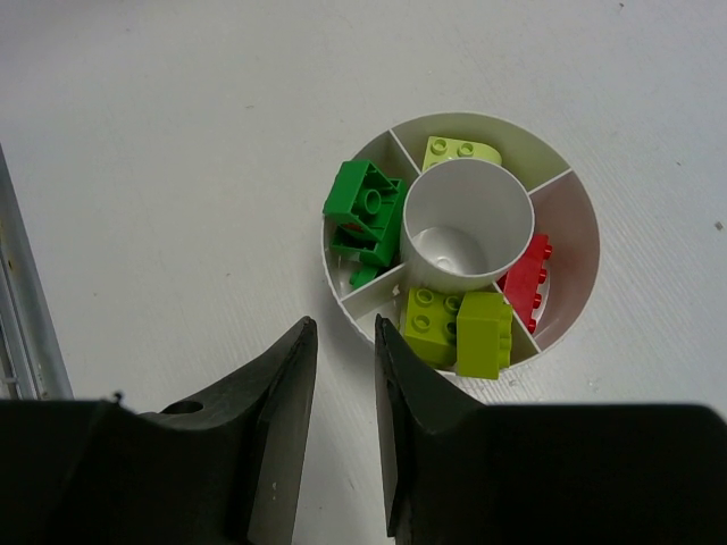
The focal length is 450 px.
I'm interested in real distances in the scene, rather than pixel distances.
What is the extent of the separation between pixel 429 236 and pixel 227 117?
0.657 feet

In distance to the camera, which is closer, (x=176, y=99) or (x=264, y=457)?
(x=264, y=457)

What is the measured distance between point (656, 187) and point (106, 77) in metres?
0.464

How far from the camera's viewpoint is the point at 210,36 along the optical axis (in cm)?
39.1

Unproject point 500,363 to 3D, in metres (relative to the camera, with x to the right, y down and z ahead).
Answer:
(0.064, 0.040, 0.208)

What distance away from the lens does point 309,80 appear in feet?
1.230

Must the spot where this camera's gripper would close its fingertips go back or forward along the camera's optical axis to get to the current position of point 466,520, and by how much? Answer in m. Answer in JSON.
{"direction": "back", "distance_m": 0.109}

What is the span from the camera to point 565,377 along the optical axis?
30.5cm

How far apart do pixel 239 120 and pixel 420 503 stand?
36.4 centimetres

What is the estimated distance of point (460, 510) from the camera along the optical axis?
1.68 inches

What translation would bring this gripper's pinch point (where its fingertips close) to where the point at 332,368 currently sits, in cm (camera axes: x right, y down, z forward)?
(-1.6, 4.6, 16.4)

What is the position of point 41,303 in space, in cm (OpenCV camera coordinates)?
(-24.6, 1.9, 33.5)

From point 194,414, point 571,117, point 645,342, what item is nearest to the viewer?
point 194,414

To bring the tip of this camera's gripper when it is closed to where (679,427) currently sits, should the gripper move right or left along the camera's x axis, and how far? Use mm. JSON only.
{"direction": "right", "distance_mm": 30}

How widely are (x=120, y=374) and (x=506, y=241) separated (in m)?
0.279

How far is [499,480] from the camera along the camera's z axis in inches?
1.25

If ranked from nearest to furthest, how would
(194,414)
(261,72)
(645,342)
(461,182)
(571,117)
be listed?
1. (194,414)
2. (461,182)
3. (645,342)
4. (571,117)
5. (261,72)

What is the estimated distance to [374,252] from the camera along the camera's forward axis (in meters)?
0.244

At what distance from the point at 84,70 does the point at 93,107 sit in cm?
4.0

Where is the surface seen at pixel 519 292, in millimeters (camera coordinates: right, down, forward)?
(91, 8, 258)

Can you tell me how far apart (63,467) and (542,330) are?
0.825 feet

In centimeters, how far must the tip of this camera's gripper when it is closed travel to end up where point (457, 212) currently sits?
15.8

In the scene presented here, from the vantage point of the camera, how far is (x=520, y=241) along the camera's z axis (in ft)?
0.717

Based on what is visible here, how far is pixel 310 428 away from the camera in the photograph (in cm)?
30.4

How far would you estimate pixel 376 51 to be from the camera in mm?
379

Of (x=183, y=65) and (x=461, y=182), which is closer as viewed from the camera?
(x=461, y=182)

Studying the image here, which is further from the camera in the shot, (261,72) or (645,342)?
(261,72)
